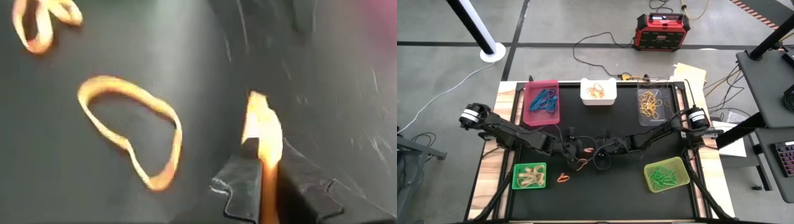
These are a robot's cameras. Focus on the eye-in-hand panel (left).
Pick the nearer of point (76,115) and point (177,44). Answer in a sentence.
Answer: That's point (76,115).
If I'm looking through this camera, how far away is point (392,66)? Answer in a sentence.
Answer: The depth is 211 mm.
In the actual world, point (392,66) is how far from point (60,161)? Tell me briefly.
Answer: ~211 mm
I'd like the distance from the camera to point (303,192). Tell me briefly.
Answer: 67 mm.
